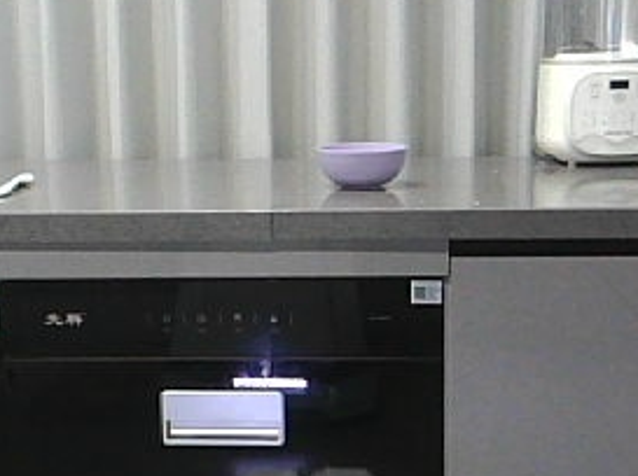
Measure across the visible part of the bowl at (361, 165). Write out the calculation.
Real span ≈ 11.4 cm
Opposite edges: (321, 165), (403, 165)
Span in pixels = 403 − 321 = 82 px
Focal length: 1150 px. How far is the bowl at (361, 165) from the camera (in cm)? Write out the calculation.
Depth = focal length × real span / span in pixels = 1150 × 11.4 / 82 = 159.9 cm
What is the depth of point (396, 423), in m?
1.52
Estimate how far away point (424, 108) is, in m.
2.08
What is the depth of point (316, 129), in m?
2.07
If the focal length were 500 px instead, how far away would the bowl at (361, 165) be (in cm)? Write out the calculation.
Depth = focal length × real span / span in pixels = 500 × 11.4 / 82 = 69.5 cm
